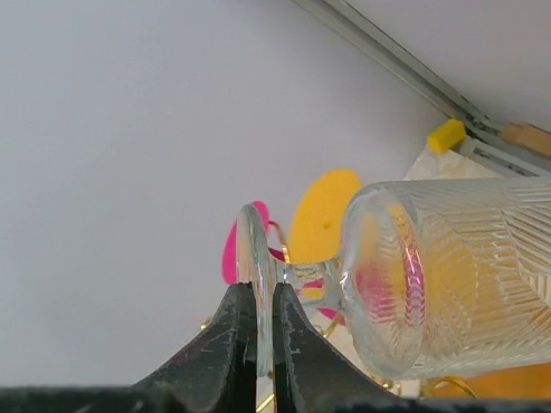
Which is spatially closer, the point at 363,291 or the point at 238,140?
the point at 363,291

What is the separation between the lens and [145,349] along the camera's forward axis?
0.74 metres

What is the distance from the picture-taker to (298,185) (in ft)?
2.36

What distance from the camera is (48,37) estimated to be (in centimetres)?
52.9

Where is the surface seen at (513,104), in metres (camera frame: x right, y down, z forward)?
(0.293, -0.125, 0.594)

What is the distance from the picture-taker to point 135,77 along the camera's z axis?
1.894ft

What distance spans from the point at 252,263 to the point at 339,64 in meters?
0.57

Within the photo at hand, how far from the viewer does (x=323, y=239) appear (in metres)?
0.32

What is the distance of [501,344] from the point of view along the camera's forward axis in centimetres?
14.0

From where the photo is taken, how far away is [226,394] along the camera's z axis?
6.8cm

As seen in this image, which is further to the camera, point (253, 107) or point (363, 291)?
point (253, 107)

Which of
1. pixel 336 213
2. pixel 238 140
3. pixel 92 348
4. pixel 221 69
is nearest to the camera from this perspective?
pixel 336 213

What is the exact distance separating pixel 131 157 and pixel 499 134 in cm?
51.1

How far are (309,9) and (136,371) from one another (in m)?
0.59

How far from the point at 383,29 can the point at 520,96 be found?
184 mm

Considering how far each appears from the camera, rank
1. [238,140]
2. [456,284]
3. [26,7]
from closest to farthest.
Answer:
[456,284]
[26,7]
[238,140]

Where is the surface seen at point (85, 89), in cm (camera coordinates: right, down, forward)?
(-22.0, -13.5, 56.4)

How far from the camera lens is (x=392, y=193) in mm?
157

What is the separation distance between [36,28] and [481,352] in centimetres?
54.6

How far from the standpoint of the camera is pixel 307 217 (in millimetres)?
340

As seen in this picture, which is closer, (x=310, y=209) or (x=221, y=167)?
(x=310, y=209)

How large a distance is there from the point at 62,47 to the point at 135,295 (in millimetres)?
347

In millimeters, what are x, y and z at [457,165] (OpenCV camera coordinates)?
(263, -58, 698)
